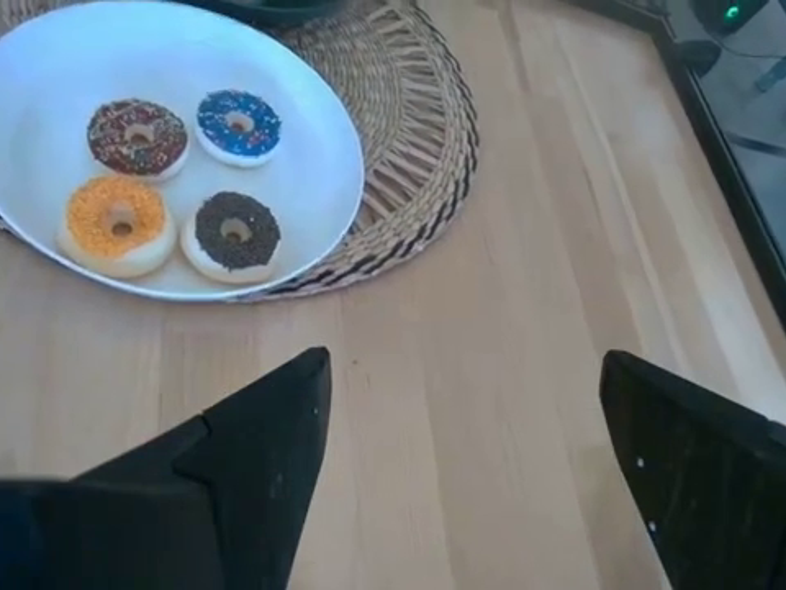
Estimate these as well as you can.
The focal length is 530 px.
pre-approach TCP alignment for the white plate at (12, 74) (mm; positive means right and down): (-219, -66)
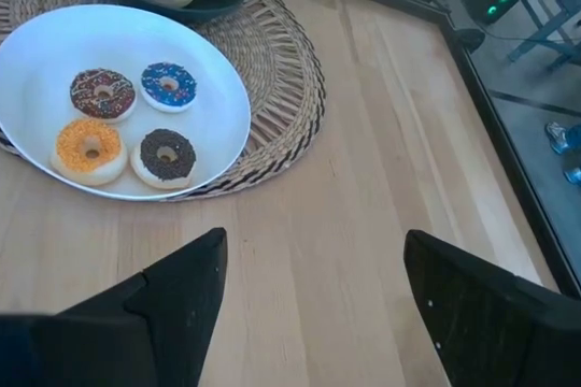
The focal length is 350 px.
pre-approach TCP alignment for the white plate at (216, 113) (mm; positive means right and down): (-78, -9)
